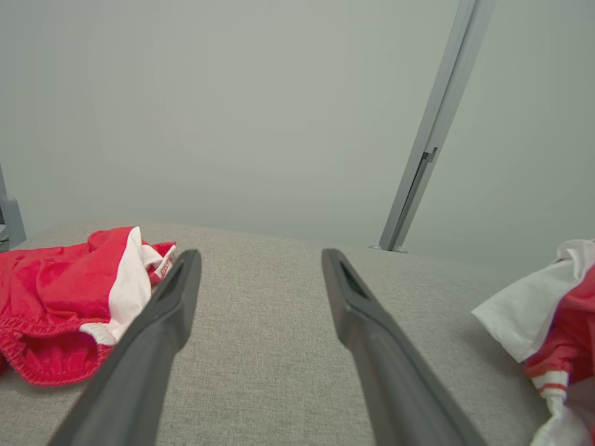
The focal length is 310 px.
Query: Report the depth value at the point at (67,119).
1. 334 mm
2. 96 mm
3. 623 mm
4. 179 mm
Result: 3
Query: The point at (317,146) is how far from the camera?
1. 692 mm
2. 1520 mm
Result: 1
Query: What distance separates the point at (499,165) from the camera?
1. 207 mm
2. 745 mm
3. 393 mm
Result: 2
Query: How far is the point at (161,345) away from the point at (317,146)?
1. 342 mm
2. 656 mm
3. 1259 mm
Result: 2
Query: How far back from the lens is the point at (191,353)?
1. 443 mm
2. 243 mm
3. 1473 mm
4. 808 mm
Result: 2
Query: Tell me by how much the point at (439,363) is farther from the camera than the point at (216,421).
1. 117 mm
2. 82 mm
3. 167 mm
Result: 2
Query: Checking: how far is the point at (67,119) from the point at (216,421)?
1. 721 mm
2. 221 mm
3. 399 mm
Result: 1
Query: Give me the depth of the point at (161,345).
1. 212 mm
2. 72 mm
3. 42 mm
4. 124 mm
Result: 2
